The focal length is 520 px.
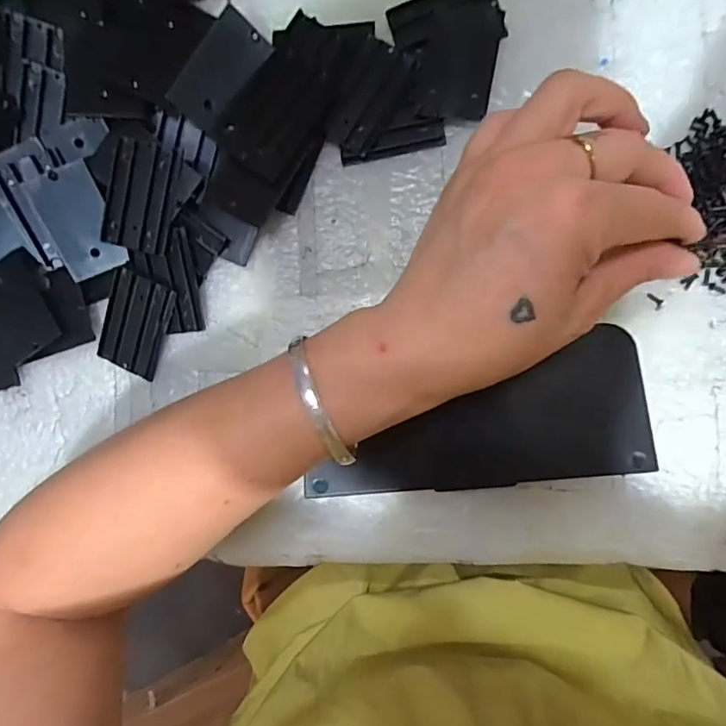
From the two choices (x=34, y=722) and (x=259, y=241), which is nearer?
(x=34, y=722)

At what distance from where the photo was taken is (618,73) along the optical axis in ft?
0.882

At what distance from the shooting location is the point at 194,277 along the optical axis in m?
0.284

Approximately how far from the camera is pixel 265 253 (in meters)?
0.290

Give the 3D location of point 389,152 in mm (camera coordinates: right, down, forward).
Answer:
(13, -110, 280)

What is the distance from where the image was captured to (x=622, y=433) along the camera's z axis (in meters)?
0.245

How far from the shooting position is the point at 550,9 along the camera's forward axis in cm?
27.5

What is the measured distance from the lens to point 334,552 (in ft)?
0.932

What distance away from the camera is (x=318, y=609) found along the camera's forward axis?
1.194 feet

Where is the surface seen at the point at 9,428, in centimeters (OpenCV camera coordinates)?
(-20.8, 3.9, 30.1)

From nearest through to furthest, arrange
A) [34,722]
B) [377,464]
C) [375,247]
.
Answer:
[34,722] → [377,464] → [375,247]

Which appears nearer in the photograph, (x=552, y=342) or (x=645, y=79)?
(x=552, y=342)

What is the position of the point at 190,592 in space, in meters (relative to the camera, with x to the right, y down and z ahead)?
(-0.339, 0.450, 0.997)

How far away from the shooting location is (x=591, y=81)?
188 millimetres

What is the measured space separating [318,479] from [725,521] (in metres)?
0.200

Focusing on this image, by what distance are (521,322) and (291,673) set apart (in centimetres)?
21.5

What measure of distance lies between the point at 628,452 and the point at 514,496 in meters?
0.057

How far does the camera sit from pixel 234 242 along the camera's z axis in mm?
283

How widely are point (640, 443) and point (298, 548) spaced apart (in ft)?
0.592

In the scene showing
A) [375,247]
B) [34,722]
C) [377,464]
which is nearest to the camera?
[34,722]

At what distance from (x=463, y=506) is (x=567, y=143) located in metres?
0.173

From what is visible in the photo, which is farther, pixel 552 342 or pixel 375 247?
pixel 375 247

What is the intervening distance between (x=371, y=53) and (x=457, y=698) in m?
0.309
